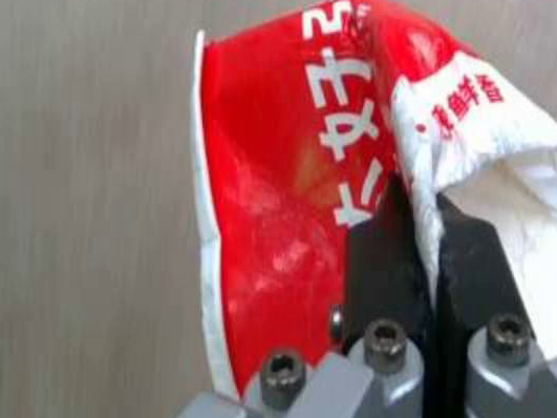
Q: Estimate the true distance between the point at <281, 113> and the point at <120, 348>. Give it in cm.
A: 13.8
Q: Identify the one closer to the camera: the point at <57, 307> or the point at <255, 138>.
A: point at <255, 138>
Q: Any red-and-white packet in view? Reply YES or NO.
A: YES.
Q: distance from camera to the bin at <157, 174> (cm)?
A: Not in view.
